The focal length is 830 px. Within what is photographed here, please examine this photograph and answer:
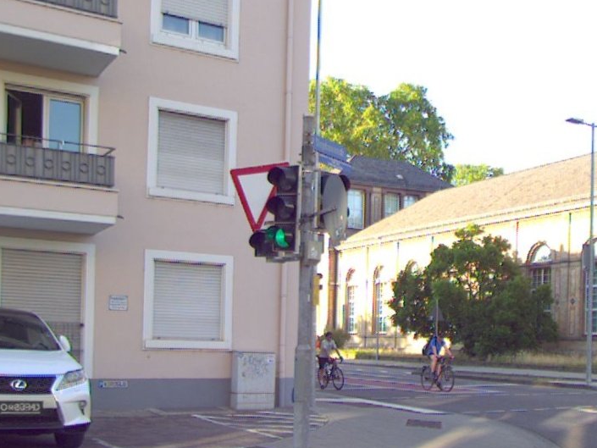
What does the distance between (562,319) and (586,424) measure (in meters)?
38.7

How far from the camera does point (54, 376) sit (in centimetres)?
961

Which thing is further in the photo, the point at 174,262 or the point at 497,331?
the point at 497,331

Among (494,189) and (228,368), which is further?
(494,189)

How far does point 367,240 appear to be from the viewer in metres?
73.8

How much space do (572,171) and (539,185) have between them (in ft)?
7.68

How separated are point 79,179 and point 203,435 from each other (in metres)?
4.71

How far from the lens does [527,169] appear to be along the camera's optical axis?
64.5m

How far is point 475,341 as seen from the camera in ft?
163

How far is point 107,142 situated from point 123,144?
0.29 m

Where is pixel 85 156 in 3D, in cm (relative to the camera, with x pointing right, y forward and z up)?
(-340, 1370, 102)

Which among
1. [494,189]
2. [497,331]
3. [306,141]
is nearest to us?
[306,141]

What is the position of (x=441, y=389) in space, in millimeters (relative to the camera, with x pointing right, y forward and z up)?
(4001, 22909, -4431)

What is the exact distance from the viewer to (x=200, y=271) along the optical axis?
15799 mm

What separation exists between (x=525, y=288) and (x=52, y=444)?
4278cm

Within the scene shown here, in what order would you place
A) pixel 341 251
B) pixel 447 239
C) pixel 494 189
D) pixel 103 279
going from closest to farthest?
pixel 103 279, pixel 447 239, pixel 494 189, pixel 341 251

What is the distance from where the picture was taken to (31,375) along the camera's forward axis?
9283mm

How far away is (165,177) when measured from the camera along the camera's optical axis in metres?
15.6

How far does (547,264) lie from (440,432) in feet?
141

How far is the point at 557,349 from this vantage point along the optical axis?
145 ft

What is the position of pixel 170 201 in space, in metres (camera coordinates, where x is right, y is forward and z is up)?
(-2.36, 15.58, 0.36)

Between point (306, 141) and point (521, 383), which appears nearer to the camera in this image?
point (306, 141)

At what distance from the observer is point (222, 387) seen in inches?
617
